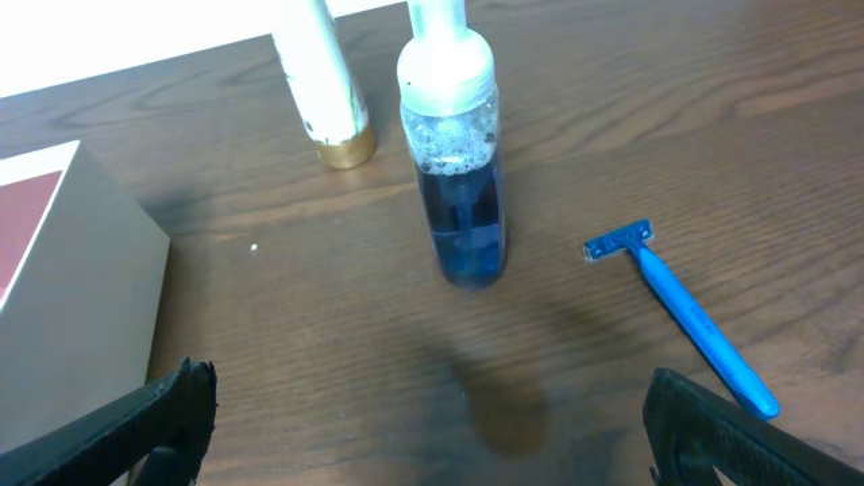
the blue razor seen at (x=628, y=238) side relative to gripper (left/right): right
axial distance tip to the blue razor seen at (x=628, y=238): 6 inches
